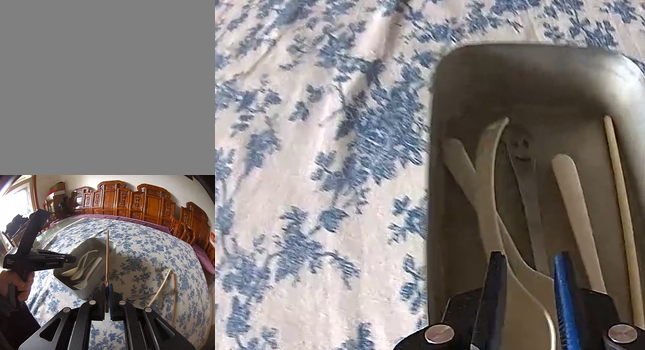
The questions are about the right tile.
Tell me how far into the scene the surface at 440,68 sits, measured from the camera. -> 0.194 meters
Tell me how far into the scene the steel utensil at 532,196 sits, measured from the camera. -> 0.204 meters
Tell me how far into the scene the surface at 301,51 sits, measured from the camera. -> 0.302 meters
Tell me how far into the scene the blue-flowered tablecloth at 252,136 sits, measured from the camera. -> 0.254 meters
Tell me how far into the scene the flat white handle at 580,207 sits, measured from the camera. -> 0.190 meters
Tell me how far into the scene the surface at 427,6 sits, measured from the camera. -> 0.324 meters
